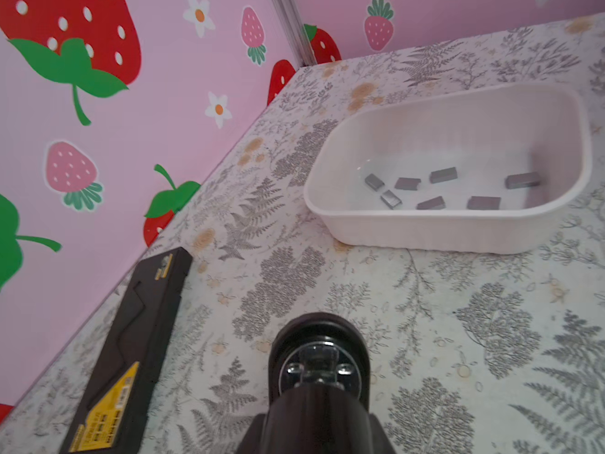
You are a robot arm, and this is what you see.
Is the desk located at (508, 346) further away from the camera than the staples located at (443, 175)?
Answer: Nope.
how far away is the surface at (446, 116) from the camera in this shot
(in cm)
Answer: Maybe 34.8 centimeters.
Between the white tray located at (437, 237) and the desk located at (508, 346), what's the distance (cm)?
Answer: About 9.9 centimeters, straight-line.
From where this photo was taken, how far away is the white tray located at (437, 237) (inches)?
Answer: About 10.8 inches.
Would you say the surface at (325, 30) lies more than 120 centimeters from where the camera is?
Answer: Nope.
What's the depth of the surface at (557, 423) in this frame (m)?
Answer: Depth: 0.185 meters.
